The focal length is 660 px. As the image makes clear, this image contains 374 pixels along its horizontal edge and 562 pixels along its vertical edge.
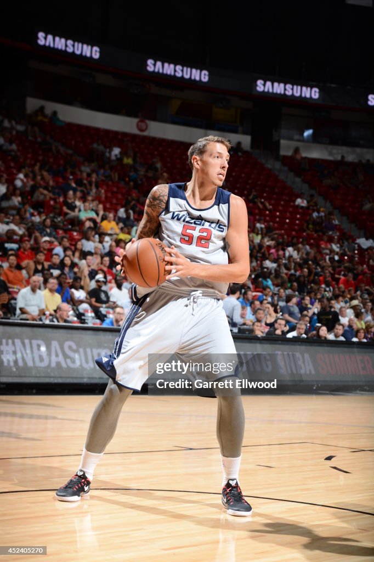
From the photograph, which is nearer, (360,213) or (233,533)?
(233,533)

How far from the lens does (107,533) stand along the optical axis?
3105 millimetres

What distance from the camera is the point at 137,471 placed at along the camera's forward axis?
471 cm

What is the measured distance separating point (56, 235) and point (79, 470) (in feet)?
37.4

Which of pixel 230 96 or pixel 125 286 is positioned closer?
pixel 125 286

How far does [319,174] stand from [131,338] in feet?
76.5

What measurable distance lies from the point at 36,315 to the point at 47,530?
7567 millimetres

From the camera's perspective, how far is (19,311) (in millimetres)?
10445

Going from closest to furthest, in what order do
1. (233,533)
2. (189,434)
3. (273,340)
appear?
(233,533)
(189,434)
(273,340)

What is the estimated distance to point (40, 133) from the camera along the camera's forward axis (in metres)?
20.9

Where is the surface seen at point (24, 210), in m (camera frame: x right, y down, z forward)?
(-3.55, -1.54, 14.42)

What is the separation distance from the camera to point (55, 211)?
15523 mm

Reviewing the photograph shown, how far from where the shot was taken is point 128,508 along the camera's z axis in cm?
364

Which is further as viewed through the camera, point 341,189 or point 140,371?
point 341,189

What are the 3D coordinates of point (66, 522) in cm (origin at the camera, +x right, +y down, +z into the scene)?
(-59, 119, 326)

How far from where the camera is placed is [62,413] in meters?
8.09

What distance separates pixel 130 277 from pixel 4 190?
481 inches

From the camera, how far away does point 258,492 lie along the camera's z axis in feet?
13.8

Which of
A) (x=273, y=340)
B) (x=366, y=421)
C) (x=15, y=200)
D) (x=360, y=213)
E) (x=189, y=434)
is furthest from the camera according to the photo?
(x=360, y=213)

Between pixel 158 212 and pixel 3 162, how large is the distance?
14589mm

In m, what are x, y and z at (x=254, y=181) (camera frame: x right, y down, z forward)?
(2.40, -3.55, 23.58)

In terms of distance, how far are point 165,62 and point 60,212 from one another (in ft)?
28.9

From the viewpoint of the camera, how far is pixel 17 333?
9797 mm
